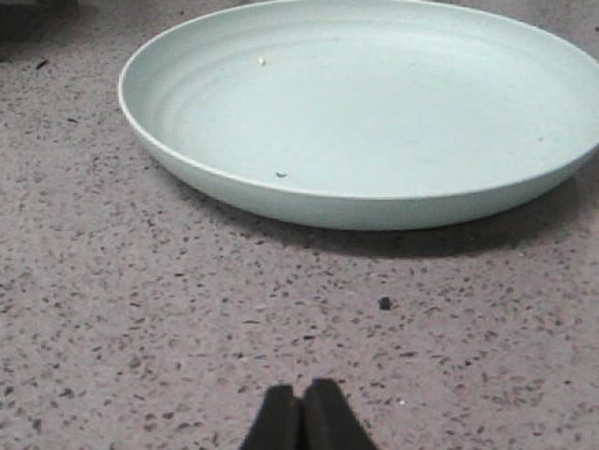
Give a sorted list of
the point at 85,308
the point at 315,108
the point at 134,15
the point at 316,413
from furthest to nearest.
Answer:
the point at 134,15 → the point at 315,108 → the point at 85,308 → the point at 316,413

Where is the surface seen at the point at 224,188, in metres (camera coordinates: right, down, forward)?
(-0.025, -0.012, 0.221)

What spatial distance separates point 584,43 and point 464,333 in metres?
0.266

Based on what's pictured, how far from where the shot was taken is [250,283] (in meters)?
0.214

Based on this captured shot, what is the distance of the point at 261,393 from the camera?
177mm

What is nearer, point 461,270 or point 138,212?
point 461,270

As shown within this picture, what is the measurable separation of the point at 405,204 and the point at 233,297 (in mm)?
61

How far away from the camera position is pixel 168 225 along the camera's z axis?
241 mm

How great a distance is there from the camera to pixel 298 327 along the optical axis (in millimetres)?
198

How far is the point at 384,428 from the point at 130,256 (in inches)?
4.17

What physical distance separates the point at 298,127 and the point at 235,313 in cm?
11.7

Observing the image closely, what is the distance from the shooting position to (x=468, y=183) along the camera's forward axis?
0.258 meters

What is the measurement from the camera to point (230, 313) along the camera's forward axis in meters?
0.202

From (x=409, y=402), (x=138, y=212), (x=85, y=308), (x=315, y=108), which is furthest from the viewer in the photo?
(x=315, y=108)

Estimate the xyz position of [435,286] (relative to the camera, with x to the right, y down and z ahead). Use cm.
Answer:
(4.4, 2.0, 21.3)

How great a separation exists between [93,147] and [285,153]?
83mm

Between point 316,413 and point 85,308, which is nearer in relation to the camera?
point 316,413

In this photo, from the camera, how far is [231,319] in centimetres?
20.1

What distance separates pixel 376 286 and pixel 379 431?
0.056 metres

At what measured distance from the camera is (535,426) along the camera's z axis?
0.168m

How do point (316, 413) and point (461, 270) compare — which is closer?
point (316, 413)

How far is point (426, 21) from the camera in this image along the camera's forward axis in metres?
0.358

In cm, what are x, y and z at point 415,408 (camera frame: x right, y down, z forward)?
(3.0, 4.8, 17.3)
